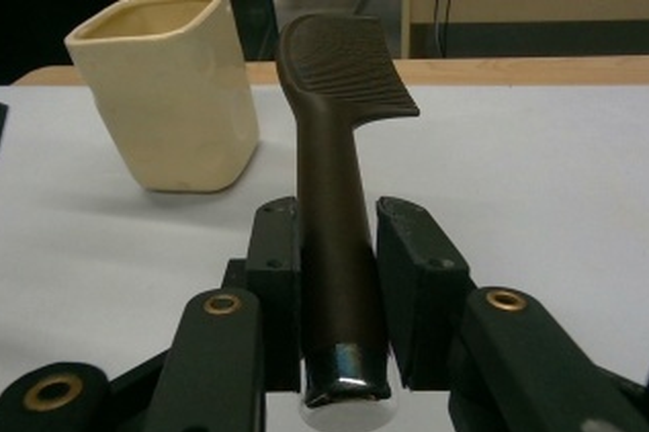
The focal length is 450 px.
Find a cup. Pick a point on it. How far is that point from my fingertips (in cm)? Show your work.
Where the fingertips would meet: at (341, 271), depth ≈ 11.2 cm
Cup: at (154, 50), depth ≈ 23.6 cm
Ahead = object depth - fingertip depth = 23.6 - 11.2 = 12.4 cm
Right of the fingertips ≈ -9.0 cm
Down from the fingertips ≈ -11.1 cm
Straight-line distance = √(ahead² + right² + down²) = √(12.4² + (-9.0)² + (-11.1)²) = 18.9 cm
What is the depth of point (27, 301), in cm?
26.1
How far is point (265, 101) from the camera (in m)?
0.406
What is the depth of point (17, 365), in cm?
22.9
